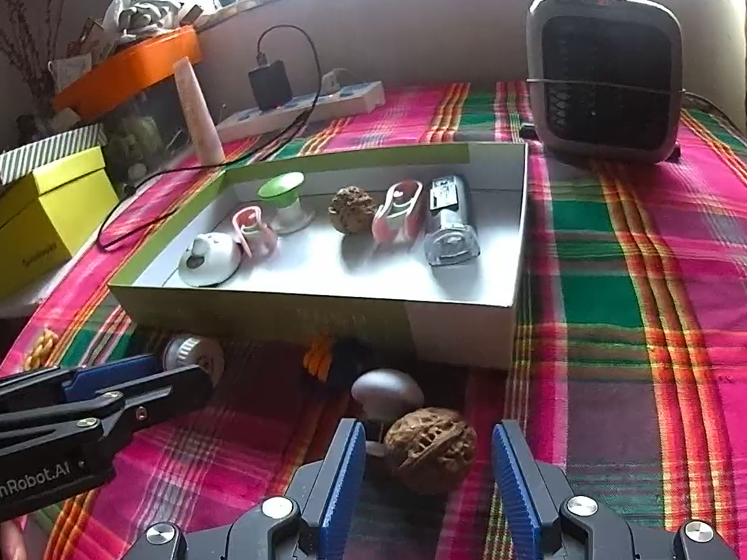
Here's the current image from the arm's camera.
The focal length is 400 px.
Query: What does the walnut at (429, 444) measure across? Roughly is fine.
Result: Somewhere near 0.03m.
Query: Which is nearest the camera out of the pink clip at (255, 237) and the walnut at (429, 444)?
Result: It looks like the walnut is nearer.
